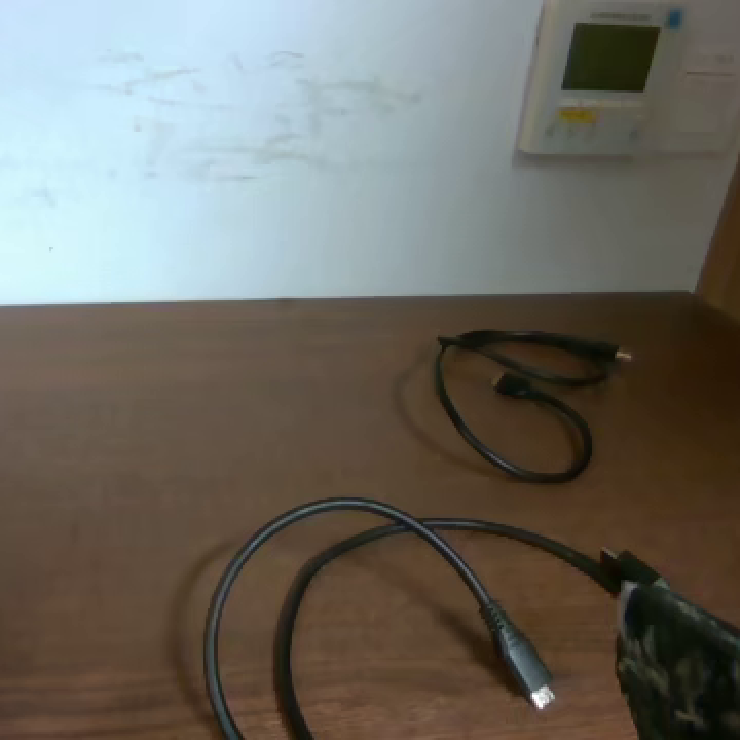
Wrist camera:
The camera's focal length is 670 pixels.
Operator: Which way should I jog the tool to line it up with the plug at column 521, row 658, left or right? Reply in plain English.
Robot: To grasp the plug at column 521, row 658, the jaws have to slide right.
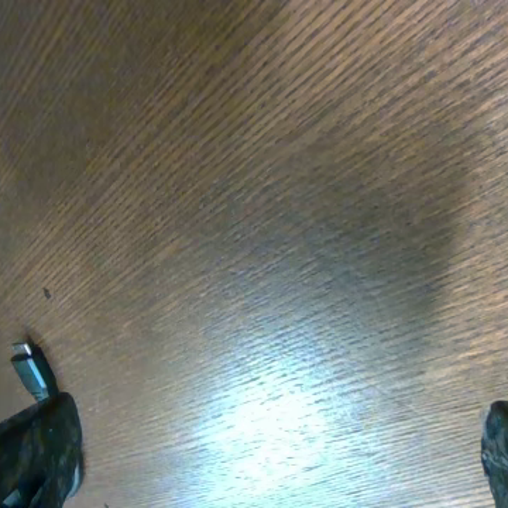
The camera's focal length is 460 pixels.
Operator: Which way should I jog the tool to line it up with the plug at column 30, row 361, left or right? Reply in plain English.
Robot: To grasp the plug at column 30, row 361, the jaws have to slide left.
